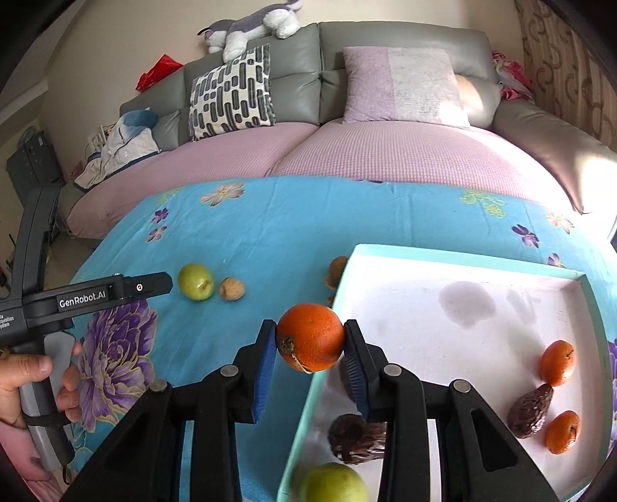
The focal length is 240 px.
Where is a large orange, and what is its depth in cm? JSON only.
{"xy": [309, 331], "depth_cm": 10.1}
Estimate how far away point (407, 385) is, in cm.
6.5
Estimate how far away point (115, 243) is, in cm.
35.1
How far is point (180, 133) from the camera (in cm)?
100.3
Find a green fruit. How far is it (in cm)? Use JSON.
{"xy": [196, 281], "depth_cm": 22.1}
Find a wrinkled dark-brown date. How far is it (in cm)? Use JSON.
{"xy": [356, 441], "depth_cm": 10.0}
